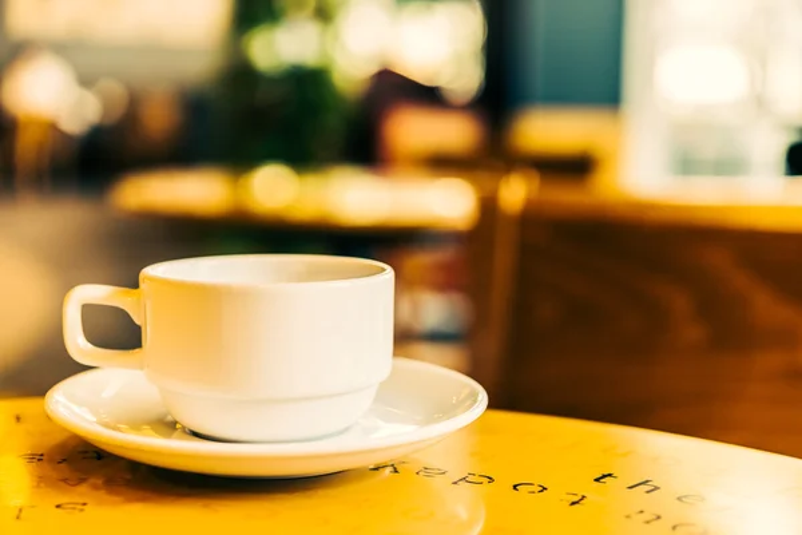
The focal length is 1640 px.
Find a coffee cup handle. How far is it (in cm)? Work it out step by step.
Location: (78, 332)
Opposite edges: (91, 285), (108, 367)
Size in the image = sqrt((108 - 91)^2 + (367 - 285)^2) = 84 px
Actual size ≈ 2.9 cm
Distance = focal length * actual size / size in the image = 1640 * 2.9 / 84 = 56.6 cm
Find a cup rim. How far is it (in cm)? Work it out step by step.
Location: (270, 285)
Opposite edges: (142, 272), (393, 272)
Size in the image = 393 - 142 = 251 px
Actual size ≈ 8.7 cm
Distance = focal length * actual size / size in the image = 1640 * 8.7 / 251 = 56.8 cm
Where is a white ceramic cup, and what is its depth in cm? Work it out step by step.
Location: (253, 340)
Opposite edges: (66, 332), (392, 348)
Size in the image = sqrt((392 - 66)^2 + (348 - 332)^2) = 326 px
Actual size ≈ 10.7 cm
Distance = focal length * actual size / size in the image = 1640 * 10.7 / 326 = 53.8 cm
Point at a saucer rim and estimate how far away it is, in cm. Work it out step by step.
Location: (269, 450)
Opposite edges: (60, 425), (485, 409)
Size in the image = sqrt((485 - 60)^2 + (425 - 409)^2) = 425 px
Actual size ≈ 13.7 cm
Distance = focal length * actual size / size in the image = 1640 * 13.7 / 425 = 52.9 cm
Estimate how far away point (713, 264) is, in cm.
86.1
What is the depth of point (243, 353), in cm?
53.2
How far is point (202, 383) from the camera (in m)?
0.54
